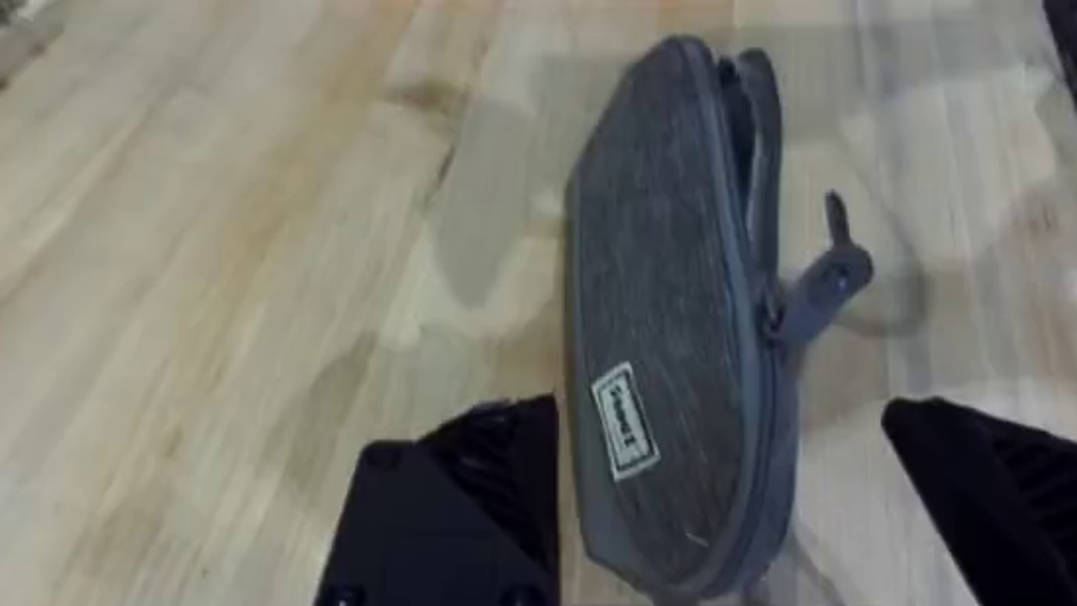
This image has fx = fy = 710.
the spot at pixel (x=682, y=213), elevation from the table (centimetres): 7.9
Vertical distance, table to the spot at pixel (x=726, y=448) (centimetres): 7.4
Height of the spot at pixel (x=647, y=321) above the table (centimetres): 6.8
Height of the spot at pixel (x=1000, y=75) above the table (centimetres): 0.0
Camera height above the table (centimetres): 25.9
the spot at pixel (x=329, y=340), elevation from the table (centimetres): 0.0
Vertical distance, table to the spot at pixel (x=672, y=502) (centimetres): 4.9
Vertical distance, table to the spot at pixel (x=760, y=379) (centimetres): 9.1
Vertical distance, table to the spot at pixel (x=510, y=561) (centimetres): 16.9
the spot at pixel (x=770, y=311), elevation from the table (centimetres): 9.8
